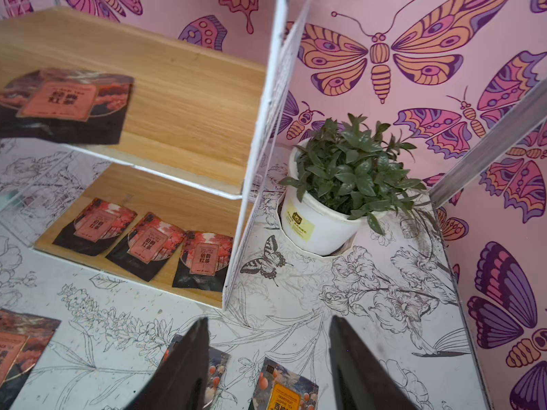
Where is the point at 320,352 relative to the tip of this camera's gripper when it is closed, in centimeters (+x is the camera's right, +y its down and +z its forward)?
(7.0, 15.2, 24.7)

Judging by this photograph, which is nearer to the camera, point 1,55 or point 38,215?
point 1,55

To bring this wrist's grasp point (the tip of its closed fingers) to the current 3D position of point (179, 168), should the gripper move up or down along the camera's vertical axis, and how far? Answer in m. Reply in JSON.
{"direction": "up", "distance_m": 0.073}

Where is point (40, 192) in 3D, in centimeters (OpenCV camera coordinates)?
(-40.5, -2.0, 39.4)

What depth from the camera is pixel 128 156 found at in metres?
0.16

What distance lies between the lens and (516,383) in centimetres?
37.0

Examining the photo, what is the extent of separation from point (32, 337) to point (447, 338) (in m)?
0.60

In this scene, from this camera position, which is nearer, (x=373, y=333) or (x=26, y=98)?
(x=26, y=98)

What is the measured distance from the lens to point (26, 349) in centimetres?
27.4

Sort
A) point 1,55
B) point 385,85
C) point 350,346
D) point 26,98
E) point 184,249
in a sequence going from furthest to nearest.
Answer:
point 385,85 → point 184,249 → point 1,55 → point 26,98 → point 350,346

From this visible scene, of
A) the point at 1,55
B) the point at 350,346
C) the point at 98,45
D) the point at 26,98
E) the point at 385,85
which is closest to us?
the point at 350,346

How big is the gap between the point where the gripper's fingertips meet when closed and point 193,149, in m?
0.13

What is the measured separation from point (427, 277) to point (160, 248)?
0.49 metres

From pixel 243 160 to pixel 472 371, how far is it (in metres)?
0.48

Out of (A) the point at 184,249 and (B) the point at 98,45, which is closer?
(B) the point at 98,45

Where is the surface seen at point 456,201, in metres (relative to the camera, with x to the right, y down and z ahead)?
(0.423, -0.008, 0.540)

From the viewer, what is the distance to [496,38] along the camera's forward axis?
1.298ft

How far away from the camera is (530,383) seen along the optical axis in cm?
35.3

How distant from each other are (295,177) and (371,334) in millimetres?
264

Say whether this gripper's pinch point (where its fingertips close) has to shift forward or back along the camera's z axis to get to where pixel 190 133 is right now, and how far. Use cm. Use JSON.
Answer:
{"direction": "forward", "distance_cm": 8.4}

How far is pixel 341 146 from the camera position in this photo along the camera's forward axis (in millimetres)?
298

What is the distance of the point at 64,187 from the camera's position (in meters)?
0.41

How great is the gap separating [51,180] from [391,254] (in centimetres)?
65.8

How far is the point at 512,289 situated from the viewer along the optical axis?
403mm

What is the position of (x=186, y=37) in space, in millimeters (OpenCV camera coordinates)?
(-190, -341, 492)

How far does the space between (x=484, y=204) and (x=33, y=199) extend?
0.85 metres

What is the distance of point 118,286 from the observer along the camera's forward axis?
0.34m
